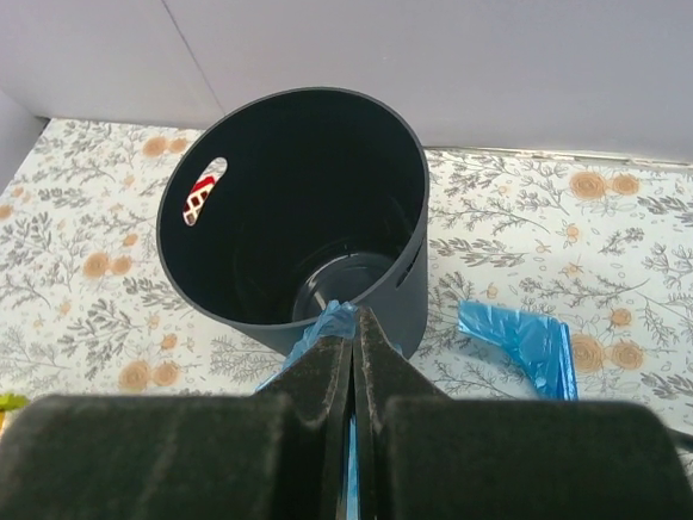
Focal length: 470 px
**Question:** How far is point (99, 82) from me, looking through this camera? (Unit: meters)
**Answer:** ~0.695 m.

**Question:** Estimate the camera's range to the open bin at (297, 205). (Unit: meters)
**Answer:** ~0.463 m.

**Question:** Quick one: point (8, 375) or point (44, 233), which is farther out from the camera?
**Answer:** Point (44, 233).

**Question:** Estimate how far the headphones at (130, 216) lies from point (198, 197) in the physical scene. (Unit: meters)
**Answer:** Can't see any headphones.

